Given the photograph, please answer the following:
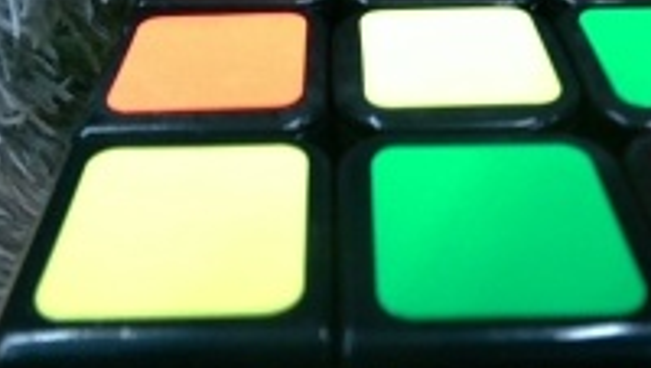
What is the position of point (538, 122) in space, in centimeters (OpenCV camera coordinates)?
(1.9, -0.5, 6.2)

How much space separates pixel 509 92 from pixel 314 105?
1.8cm

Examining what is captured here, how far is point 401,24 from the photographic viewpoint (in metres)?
0.07

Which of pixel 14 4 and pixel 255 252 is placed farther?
pixel 14 4

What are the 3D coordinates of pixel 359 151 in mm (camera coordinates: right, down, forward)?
(3, -3, 61)

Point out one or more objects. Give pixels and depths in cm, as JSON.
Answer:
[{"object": "puzzle cube", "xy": [499, 232], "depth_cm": 5.3}]

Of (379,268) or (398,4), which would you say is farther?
(398,4)

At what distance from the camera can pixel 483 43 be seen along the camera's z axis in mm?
70

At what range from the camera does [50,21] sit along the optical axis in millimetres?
84

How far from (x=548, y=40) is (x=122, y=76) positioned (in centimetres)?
4.2

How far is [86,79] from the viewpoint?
89 mm

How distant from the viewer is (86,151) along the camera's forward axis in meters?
0.06

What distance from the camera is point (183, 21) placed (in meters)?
0.07

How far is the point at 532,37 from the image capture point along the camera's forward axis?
7.0cm

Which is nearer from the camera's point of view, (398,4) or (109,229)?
(109,229)

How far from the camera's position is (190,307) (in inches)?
1.96
